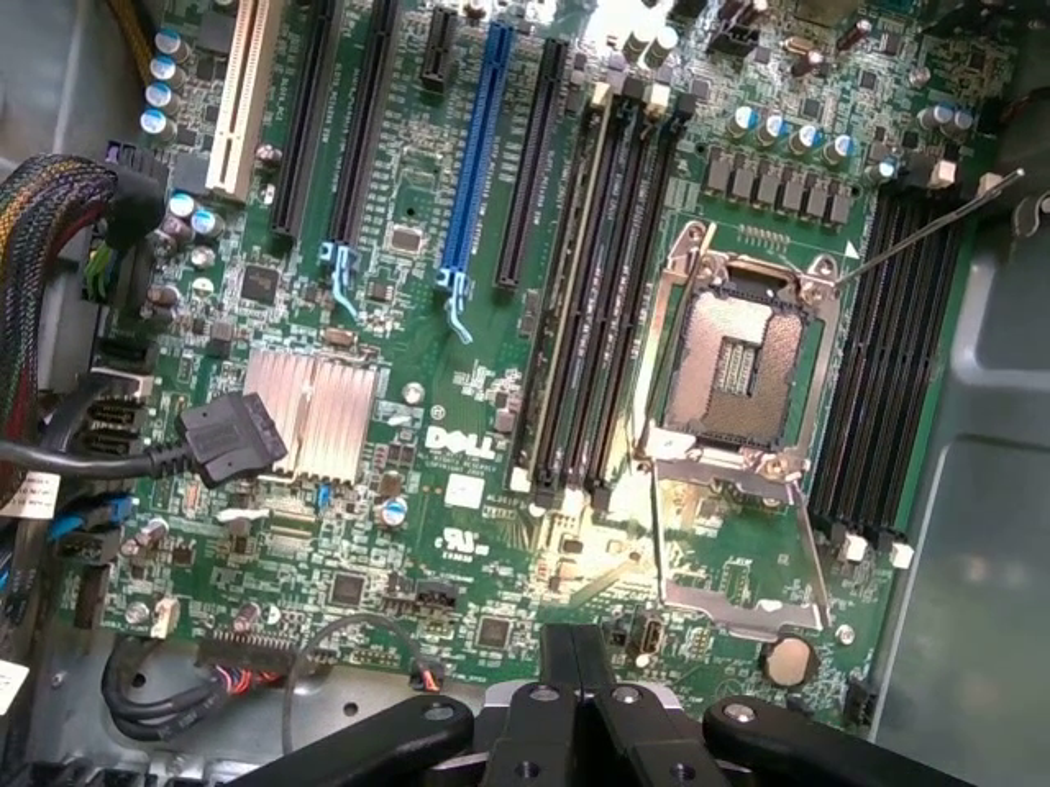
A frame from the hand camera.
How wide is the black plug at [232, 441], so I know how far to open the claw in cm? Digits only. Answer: 2.4
